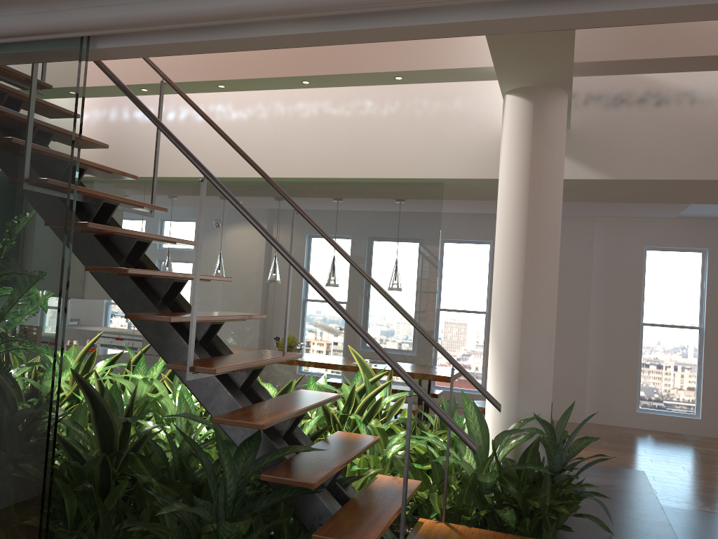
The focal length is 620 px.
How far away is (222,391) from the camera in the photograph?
243cm

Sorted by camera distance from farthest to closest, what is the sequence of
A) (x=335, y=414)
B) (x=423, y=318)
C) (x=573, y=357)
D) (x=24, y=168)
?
(x=573, y=357), (x=423, y=318), (x=335, y=414), (x=24, y=168)

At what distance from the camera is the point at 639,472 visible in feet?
14.1

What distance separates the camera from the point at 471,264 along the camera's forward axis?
8817mm

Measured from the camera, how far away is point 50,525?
237 cm

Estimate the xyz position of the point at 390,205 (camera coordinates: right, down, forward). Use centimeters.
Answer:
(22, -45, 432)

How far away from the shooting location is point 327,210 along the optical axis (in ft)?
14.7

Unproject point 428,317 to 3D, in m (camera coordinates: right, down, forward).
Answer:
(0.47, 0.32, 4.20)

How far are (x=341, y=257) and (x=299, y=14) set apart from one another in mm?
2669

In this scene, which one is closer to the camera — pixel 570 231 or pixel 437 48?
pixel 437 48

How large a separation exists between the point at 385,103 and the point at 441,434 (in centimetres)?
219

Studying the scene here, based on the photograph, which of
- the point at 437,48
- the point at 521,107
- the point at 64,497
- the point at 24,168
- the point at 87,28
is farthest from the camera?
the point at 437,48

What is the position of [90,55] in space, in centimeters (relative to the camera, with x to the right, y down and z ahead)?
(-97, -77, 224)

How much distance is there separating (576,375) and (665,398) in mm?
1132

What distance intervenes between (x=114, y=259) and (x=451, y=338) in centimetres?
669

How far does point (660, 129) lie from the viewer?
12.1 feet

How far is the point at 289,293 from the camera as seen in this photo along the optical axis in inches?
116

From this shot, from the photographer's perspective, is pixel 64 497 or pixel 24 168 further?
pixel 64 497

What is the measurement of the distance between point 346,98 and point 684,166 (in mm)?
2185

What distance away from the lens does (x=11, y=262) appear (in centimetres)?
215

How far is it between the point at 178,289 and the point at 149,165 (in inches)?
93.9

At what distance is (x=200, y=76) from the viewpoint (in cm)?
379
